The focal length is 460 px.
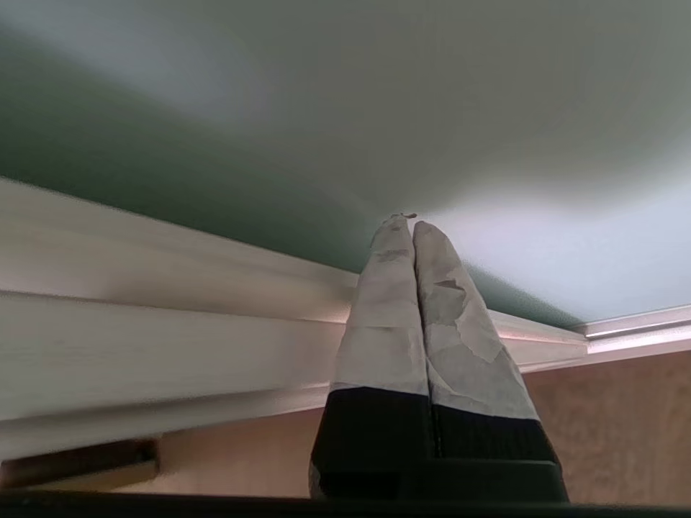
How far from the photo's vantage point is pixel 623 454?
2.083 ft

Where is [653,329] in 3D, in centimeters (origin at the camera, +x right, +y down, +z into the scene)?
(40.3, 9.1, 58.2)

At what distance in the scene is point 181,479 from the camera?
3.507 feet

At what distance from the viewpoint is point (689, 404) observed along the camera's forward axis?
60.5cm

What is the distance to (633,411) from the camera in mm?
637

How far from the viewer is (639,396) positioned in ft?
2.091

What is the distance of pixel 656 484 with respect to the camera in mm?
609

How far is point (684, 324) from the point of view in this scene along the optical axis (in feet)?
1.858

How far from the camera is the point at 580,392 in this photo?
677 mm

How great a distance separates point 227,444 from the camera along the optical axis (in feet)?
3.340

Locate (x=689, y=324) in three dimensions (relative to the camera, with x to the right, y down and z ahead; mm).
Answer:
(436, 83, 564)

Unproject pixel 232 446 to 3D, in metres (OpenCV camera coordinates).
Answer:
(-0.244, 0.406, 1.012)
